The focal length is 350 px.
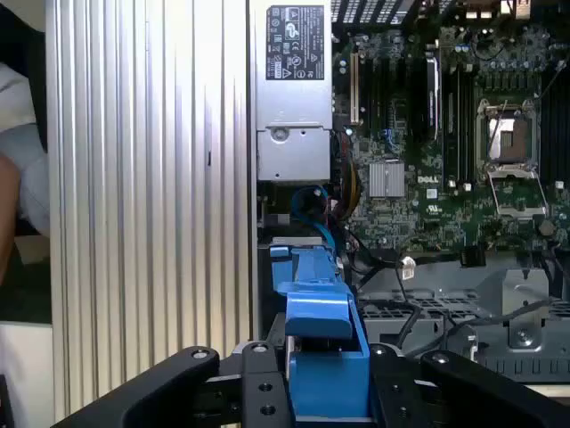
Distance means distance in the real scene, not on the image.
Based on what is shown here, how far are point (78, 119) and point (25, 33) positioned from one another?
15.0 centimetres

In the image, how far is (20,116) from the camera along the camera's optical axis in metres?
0.498

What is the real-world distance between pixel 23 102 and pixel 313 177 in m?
0.454

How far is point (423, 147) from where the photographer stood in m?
0.442

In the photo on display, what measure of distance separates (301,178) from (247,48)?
0.120m

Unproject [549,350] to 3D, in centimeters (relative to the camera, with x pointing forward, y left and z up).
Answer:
(36.9, -27.9, -14.1)

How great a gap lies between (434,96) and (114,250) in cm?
43.6

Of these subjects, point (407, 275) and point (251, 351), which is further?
point (407, 275)

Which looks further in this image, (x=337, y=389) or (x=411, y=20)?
(x=411, y=20)

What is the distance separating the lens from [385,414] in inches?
3.22

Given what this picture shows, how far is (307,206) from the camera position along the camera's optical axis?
382 millimetres

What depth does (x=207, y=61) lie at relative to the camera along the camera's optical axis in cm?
46.4

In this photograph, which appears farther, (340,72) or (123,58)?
(123,58)

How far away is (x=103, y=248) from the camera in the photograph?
0.473 meters

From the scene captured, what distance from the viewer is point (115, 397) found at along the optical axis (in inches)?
3.37

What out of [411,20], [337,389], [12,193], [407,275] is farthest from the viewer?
[12,193]

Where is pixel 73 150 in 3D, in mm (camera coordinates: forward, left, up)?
(469, 285, 91)

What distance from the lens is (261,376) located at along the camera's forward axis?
9.6cm

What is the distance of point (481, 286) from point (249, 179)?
0.994 ft

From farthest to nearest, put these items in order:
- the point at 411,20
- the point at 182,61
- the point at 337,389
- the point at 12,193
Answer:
the point at 12,193 > the point at 182,61 > the point at 411,20 > the point at 337,389

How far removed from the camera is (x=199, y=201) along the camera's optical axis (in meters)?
0.471

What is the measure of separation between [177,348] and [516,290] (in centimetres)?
41.7

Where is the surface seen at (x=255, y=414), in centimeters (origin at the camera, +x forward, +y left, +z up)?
(7.9, 0.7, -4.5)
